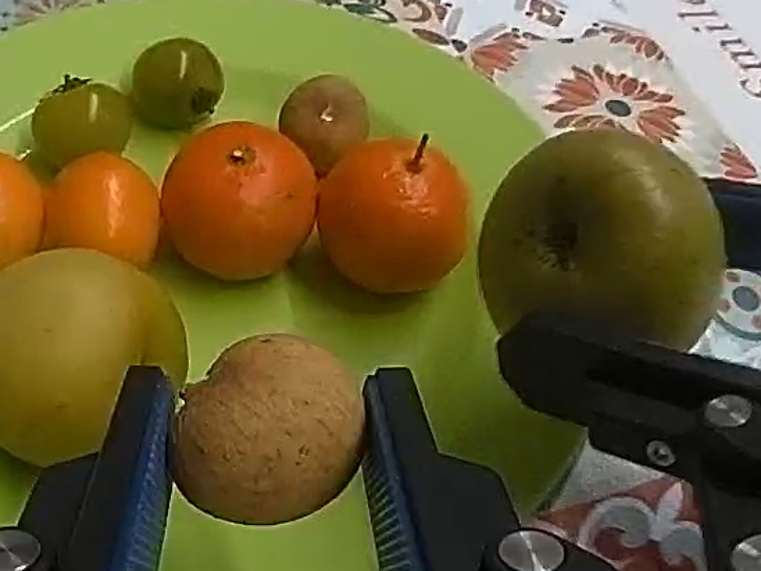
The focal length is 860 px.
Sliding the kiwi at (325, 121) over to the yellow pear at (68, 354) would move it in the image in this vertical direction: down.
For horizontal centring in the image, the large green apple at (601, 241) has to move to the left.
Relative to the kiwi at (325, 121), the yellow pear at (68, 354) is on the left in the image.
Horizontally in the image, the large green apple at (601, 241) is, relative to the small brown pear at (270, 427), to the right.
